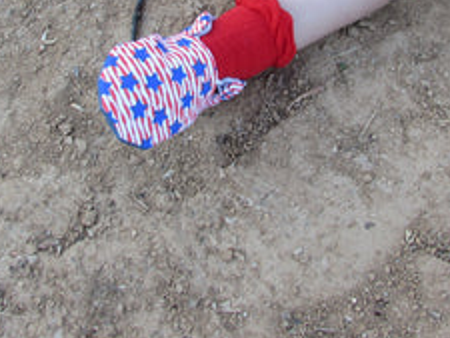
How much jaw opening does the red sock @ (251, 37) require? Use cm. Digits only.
6.4
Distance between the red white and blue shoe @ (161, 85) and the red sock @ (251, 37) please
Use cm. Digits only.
7.7
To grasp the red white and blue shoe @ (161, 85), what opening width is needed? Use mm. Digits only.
71
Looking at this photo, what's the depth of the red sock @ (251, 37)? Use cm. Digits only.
68.1
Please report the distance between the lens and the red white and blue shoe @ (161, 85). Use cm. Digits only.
65.8
